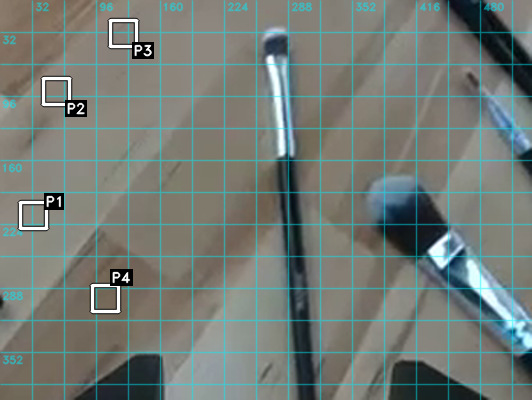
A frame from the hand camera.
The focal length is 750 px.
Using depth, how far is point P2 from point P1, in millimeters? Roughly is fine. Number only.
44
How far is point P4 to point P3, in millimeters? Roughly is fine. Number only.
94
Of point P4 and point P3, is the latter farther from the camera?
Yes.
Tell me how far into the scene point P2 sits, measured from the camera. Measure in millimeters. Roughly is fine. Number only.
240
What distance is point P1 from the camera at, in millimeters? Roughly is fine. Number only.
220
